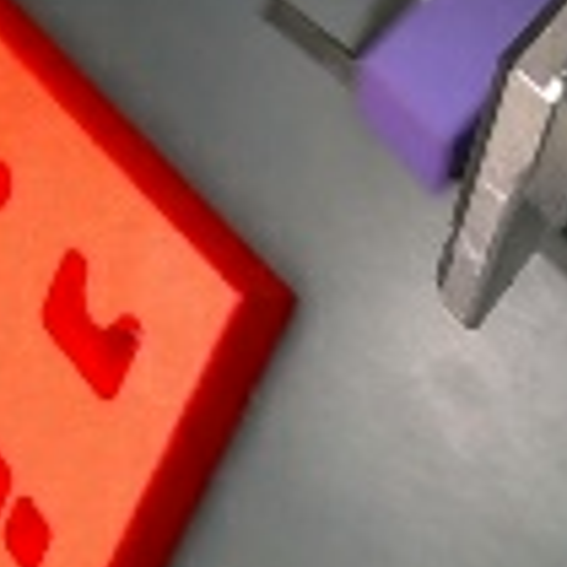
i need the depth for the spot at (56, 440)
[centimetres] approximately 32.0cm
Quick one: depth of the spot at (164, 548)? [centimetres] approximately 34.3cm
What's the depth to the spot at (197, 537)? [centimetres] approximately 35.0cm
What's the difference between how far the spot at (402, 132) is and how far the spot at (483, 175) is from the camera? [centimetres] approximately 11.2cm
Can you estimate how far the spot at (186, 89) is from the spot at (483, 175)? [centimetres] approximately 24.7cm
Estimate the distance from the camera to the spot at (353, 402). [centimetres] approximately 32.3cm
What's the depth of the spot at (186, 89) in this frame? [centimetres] approximately 35.7cm
